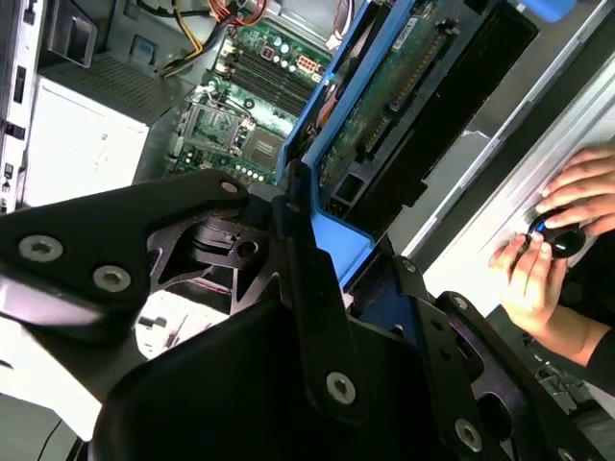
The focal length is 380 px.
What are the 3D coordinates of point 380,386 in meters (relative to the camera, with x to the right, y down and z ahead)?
(0.015, 0.032, 0.078)

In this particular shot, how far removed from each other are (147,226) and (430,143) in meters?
0.091

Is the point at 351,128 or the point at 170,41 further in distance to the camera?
the point at 170,41

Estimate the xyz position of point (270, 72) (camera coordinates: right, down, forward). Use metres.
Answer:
(-0.037, -0.162, 0.393)

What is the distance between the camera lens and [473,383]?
105 mm

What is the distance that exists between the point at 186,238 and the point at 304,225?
33 mm

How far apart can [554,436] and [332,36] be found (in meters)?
0.386

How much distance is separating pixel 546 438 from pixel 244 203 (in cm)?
9.3

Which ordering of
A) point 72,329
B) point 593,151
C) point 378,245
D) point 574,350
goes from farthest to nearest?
point 574,350 → point 593,151 → point 378,245 → point 72,329

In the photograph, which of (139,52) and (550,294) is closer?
(139,52)

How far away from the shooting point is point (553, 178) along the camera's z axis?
1.584 ft

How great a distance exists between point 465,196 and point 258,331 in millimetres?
266

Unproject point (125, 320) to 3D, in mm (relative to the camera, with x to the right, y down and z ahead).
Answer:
(-31, 16, 65)

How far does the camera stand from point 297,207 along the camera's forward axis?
12.0 centimetres

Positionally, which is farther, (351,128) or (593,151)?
(593,151)

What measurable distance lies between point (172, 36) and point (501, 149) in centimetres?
33.3

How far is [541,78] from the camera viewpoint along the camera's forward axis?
261mm

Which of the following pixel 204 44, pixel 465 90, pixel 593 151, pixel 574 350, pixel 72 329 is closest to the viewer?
pixel 72 329

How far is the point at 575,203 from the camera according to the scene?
0.459 metres

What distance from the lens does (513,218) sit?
51.2cm

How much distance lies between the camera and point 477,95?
0.116 metres

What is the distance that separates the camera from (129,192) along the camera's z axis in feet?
0.287

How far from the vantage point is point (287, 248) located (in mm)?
95
